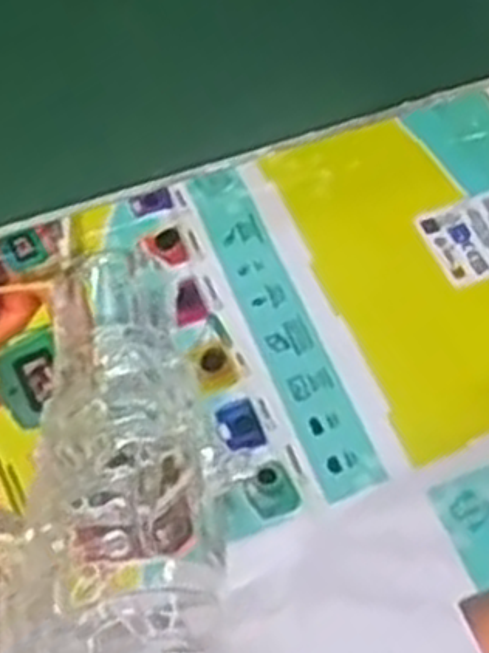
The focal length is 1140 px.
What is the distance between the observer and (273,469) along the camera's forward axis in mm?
485

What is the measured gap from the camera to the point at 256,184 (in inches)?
22.23

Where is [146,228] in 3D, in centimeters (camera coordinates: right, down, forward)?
(-4.7, -4.8, 54.9)

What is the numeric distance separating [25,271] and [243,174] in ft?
0.387

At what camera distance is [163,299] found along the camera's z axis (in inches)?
19.42

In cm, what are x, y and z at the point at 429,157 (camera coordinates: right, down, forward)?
(9.5, -8.7, 57.4)

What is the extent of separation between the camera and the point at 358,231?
0.549 metres

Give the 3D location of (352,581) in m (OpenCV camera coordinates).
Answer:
(0.042, 0.097, 0.455)

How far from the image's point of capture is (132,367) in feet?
1.485

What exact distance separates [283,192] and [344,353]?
3.72 inches

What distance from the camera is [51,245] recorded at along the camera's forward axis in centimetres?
54.5

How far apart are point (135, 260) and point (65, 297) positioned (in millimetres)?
34

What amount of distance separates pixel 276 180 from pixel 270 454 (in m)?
0.146

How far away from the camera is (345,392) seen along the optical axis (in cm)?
50.1

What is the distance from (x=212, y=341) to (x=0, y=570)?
0.451 feet

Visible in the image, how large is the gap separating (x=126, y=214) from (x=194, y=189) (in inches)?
1.46

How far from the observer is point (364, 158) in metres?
0.571

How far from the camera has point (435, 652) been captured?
440 millimetres
